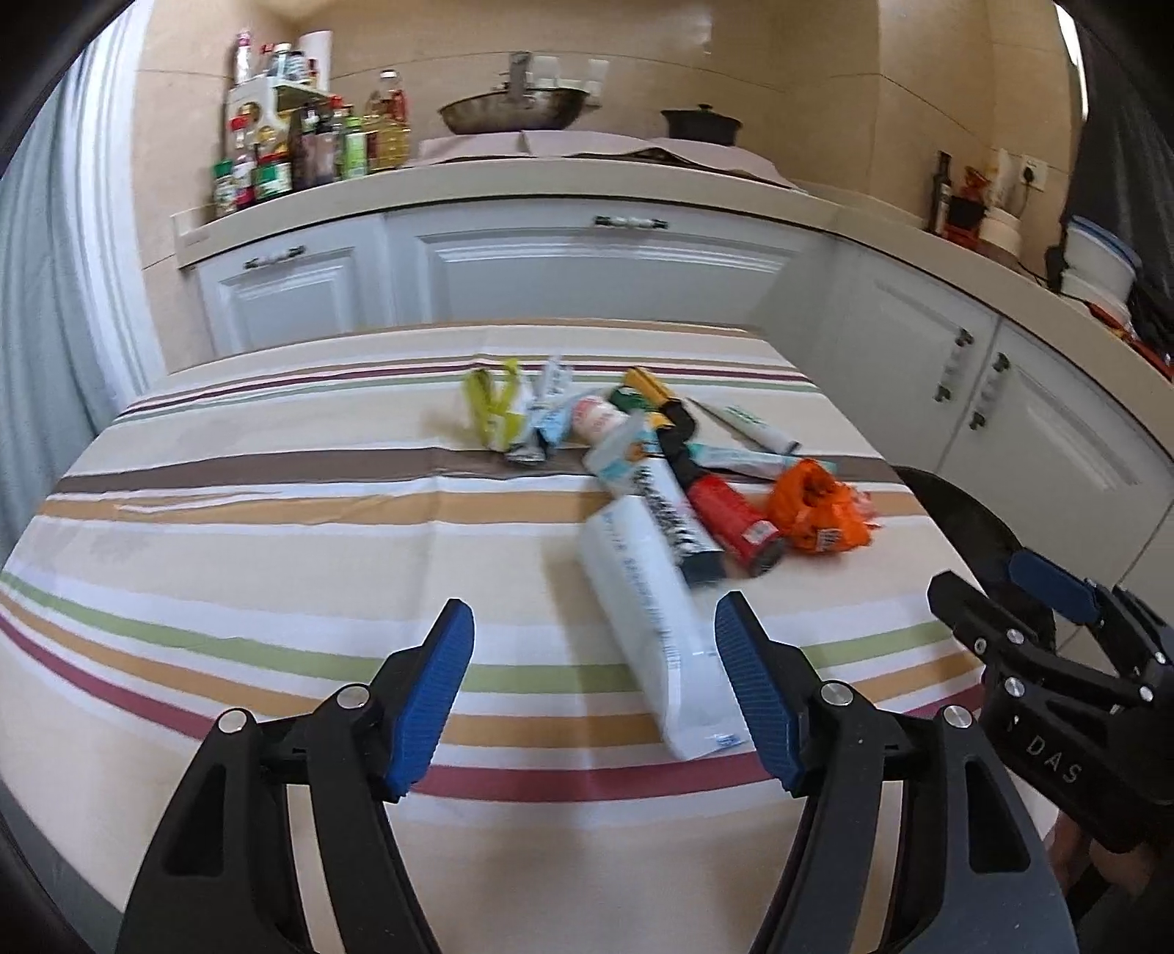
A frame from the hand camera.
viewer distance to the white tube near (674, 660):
13.3cm.
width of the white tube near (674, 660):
2.9cm.
